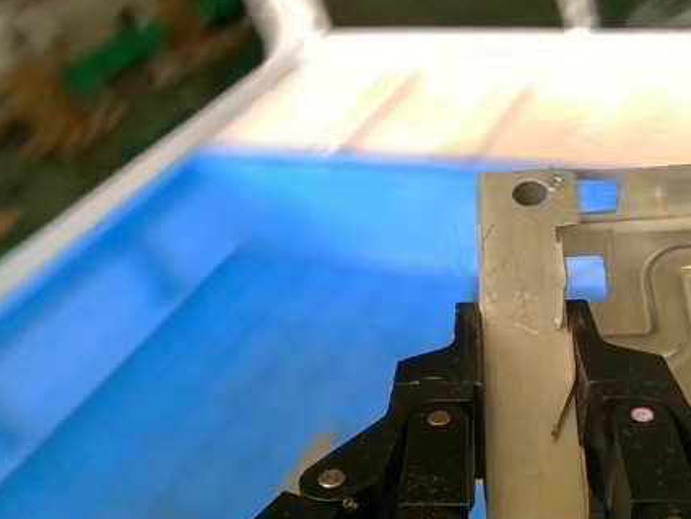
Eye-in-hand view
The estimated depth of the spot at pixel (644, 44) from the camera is 74 centimetres.
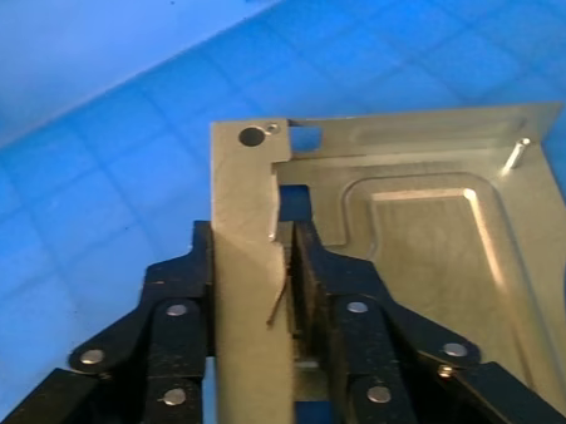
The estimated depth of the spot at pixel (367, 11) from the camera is 31 centimetres.
